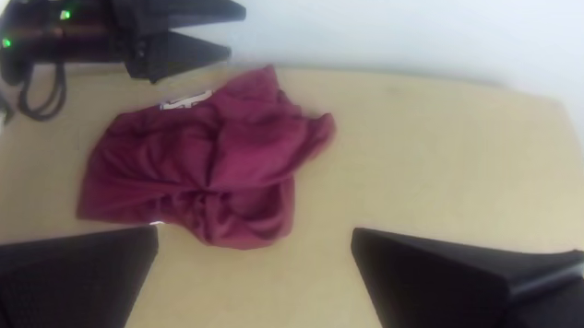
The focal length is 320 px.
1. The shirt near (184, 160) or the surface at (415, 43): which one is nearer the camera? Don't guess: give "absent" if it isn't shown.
The shirt near (184, 160)
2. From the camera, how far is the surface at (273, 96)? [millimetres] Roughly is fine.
423 millimeters
